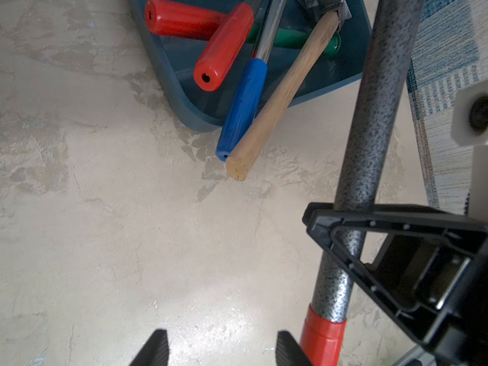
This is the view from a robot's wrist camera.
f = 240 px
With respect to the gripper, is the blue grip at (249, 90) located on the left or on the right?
right
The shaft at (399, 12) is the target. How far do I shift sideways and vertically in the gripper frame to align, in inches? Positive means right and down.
[3.8, -4.7]
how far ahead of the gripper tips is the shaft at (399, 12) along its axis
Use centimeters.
10.2
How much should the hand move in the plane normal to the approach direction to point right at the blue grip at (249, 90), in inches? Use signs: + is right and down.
[1.0, -3.0]
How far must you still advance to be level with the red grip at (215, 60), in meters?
0.170
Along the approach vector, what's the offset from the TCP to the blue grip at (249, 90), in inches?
8.6
